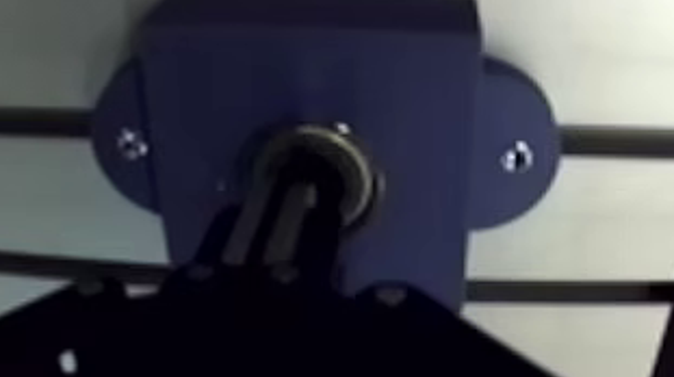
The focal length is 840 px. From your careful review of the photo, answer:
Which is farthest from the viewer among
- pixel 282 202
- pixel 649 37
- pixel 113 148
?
pixel 113 148

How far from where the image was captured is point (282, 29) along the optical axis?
0.175m

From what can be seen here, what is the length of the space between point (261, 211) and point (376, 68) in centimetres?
4.0

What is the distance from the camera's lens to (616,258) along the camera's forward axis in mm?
223

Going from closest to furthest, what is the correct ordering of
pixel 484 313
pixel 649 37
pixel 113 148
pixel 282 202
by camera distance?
1. pixel 282 202
2. pixel 649 37
3. pixel 113 148
4. pixel 484 313

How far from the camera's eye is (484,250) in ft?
0.741

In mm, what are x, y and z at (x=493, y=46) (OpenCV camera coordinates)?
(37, -34, 194)

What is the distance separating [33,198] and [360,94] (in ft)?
0.367

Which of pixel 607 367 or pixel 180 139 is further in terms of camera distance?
pixel 607 367

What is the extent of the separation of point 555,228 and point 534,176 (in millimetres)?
26

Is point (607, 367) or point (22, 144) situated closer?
point (22, 144)

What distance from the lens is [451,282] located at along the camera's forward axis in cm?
20.0

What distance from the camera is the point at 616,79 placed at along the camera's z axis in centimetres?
19.5

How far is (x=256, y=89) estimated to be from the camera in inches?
7.12

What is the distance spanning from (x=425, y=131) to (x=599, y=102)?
49mm

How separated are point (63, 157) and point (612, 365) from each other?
0.175 meters

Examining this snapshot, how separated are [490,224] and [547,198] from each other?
0.063 ft

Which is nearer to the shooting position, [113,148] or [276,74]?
[276,74]

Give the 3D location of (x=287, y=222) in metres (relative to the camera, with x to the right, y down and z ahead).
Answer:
(-0.010, 0.006, 0.161)

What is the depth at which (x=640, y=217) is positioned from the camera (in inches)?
8.49

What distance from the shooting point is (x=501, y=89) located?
19.1 cm

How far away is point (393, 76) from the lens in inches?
6.95

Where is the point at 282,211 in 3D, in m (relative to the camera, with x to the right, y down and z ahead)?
(-0.011, 0.004, 0.164)
